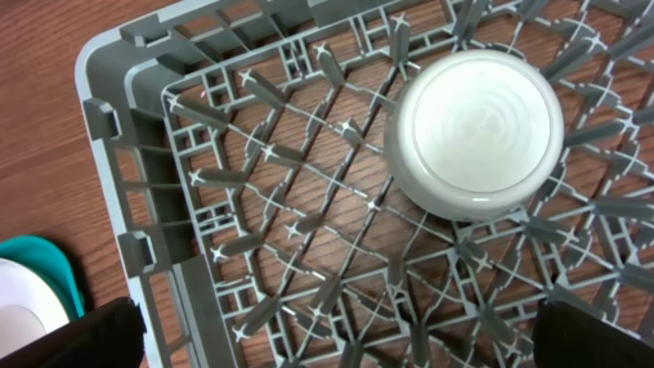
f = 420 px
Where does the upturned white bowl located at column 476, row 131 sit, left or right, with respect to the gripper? right
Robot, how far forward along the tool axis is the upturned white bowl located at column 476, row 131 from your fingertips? around 167 mm
